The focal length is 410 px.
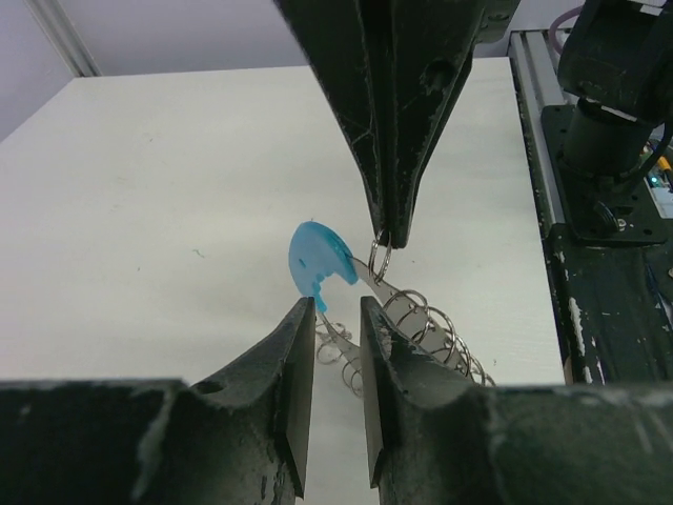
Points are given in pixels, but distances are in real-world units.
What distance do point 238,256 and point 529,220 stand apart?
26.5cm

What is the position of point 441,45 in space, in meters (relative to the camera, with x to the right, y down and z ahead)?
(0.022, -0.047, 0.093)

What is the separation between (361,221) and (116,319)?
232 mm

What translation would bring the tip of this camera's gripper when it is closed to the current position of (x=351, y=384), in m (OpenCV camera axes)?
(0.008, 0.074, 0.137)

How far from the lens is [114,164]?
503 millimetres

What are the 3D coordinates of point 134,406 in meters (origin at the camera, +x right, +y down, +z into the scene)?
(-0.017, 0.012, 0.032)

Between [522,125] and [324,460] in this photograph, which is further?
[522,125]

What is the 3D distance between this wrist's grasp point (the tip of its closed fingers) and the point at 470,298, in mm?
199

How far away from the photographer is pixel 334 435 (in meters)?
0.266

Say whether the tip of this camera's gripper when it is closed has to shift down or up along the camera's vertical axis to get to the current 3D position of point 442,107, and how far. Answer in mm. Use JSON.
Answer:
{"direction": "up", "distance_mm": 58}

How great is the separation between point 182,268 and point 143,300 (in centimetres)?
4.3

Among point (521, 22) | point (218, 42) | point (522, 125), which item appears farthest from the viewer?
point (218, 42)

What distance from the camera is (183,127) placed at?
0.539 metres

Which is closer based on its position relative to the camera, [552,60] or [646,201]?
[646,201]

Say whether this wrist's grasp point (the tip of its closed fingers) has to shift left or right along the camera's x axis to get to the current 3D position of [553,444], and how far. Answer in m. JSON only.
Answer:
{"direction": "right", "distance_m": 0.018}

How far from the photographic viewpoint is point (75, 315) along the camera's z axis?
1.175ft

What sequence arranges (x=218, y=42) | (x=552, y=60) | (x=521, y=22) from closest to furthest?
(x=552, y=60) → (x=521, y=22) → (x=218, y=42)

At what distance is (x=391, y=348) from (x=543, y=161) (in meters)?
0.381

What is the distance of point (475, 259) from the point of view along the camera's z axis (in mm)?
343

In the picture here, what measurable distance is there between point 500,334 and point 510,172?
18.4cm

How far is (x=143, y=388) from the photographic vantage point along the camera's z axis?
0.034 m

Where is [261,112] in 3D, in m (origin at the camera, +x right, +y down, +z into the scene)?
(-0.107, -0.184, 0.539)

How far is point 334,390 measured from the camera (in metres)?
0.285

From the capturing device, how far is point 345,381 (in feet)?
0.948

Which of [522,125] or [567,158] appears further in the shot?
[522,125]

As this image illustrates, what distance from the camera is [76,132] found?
56.9 cm

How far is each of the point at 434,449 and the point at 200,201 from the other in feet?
1.407
